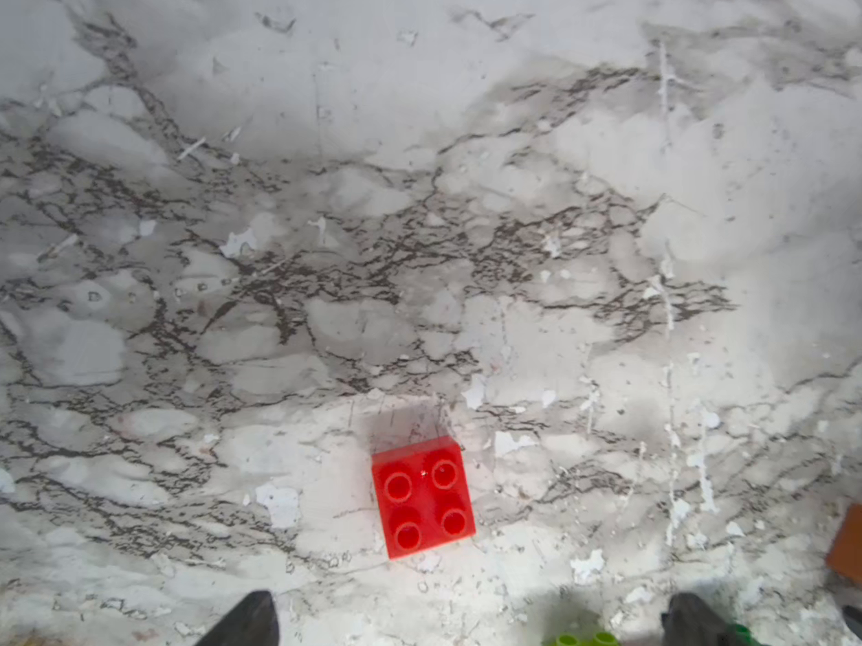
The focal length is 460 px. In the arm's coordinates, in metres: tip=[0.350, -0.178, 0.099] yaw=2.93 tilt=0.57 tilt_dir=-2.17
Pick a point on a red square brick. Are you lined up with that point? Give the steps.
Red square brick: at (421, 498)
Going straight down, the gripper lands at: (422, 517)
Error right in the image ~ 0.000 m
Error up in the image ~ 0.006 m
Image right, in the arm's axes = (cos(yaw), sin(yaw)) = (cos(2.93), sin(2.93)) = (-0.978, 0.210)
Image up, in the arm's axes = (-sin(yaw), cos(yaw)) = (-0.210, -0.978)
Move = error right * image right + error up * image up = 0.000 * (-0.978, 0.210) + 0.006 * (-0.210, -0.978) = (-0.001, -0.006) m
Goal = tip + move = (0.350, -0.178) + (-0.001, -0.006) = (0.349, -0.184) m
Distance to move = sqrt((-0.001)**2 + (-0.006)**2) = 0.006 m
Lined up (within 0.02 m)? 0.006 < 0.02, so yes
